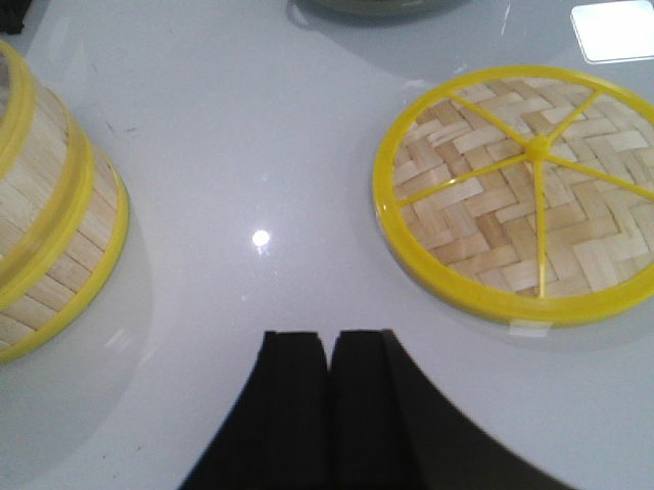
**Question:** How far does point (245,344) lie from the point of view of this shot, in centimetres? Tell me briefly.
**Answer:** The distance from the camera to point (245,344) is 34.7 centimetres.

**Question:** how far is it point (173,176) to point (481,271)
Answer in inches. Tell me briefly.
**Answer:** Point (481,271) lies at a distance from point (173,176) of about 10.4 inches.

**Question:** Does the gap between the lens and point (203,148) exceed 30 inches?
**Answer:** No.

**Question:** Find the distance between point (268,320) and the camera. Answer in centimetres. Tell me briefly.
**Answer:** The distance from the camera to point (268,320) is 35.4 centimetres.

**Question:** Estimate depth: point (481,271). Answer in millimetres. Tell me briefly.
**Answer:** In camera coordinates, point (481,271) has a depth of 325 millimetres.

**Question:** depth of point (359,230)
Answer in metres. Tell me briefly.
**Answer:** Point (359,230) has a depth from the camera of 0.380 metres.

